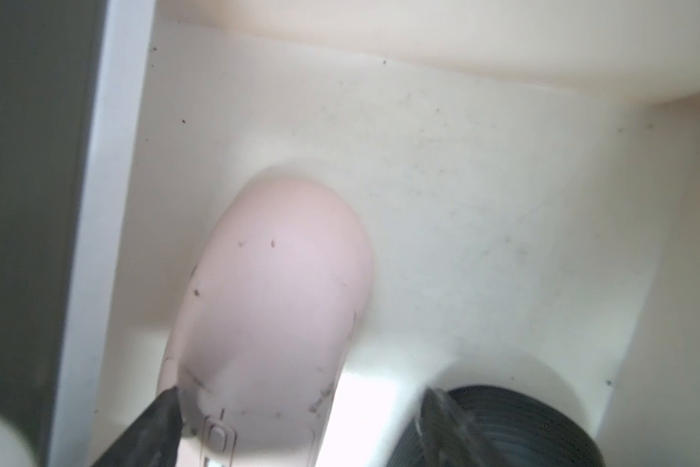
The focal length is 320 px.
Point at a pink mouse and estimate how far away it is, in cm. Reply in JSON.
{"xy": [282, 278], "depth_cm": 9.4}
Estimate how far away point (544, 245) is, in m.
0.11
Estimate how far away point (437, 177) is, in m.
0.11
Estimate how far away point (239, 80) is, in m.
0.12
